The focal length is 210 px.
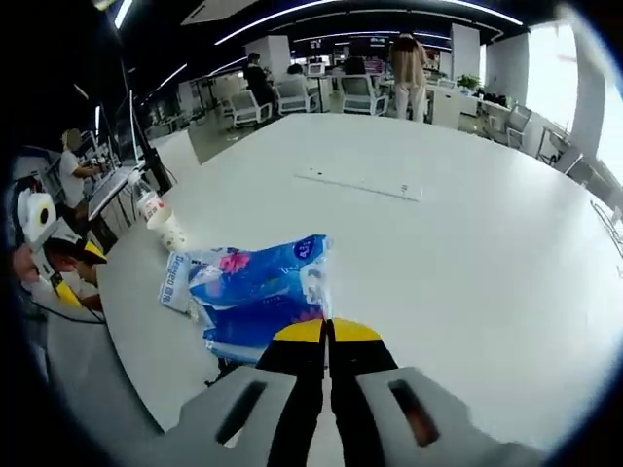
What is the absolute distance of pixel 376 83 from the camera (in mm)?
2342

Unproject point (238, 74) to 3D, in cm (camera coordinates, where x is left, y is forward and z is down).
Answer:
(197.9, 363.6, -366.9)

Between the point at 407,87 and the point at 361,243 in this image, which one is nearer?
the point at 361,243

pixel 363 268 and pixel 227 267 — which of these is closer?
pixel 227 267

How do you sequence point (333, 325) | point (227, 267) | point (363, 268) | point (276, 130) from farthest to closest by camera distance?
point (276, 130) → point (363, 268) → point (227, 267) → point (333, 325)

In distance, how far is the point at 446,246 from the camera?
0.928 ft

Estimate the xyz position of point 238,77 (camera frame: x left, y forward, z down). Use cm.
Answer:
(200.8, 368.2, -361.0)

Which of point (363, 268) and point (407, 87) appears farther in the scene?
point (407, 87)

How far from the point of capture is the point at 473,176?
41.8 centimetres

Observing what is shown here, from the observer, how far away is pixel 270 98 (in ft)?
9.014

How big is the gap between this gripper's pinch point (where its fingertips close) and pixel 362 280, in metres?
0.145

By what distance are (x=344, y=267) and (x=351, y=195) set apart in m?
0.172

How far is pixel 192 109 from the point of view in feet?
12.819

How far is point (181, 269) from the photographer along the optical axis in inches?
11.56

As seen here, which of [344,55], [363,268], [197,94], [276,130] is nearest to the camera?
[363,268]

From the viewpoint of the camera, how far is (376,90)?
7.139 feet

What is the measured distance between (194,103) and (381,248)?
231.29 inches

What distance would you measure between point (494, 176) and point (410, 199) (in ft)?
1.059

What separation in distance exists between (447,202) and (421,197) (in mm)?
55

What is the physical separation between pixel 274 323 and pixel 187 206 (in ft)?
1.565

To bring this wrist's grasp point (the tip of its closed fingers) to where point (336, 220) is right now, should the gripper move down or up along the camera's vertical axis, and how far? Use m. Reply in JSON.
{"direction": "up", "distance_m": 0.067}

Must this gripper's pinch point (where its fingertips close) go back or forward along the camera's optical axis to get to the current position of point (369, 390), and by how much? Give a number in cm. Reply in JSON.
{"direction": "back", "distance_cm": 8.0}

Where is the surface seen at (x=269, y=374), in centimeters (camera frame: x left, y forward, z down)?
(1.8, 5.7, 5.1)

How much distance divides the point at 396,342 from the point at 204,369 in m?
0.240

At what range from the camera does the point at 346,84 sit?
205.9cm

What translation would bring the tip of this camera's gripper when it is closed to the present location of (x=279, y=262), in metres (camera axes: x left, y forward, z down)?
(0.043, 0.027, -0.029)

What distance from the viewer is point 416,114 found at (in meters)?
2.138
